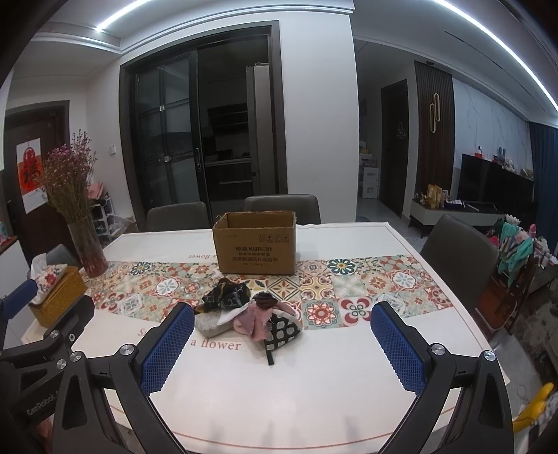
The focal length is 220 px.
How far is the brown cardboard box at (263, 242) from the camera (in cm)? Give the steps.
Physical size ≈ 23.2 cm
Edge pixels: (214, 242), (295, 242)
Size in the image = 295 − 214 = 81 px
Depth = focal length × physical size ÷ size in the image = 220 × 23.2 ÷ 81 = 63.0 cm
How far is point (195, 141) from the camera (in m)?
1.608
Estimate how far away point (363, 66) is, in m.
2.600
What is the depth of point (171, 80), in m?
1.342
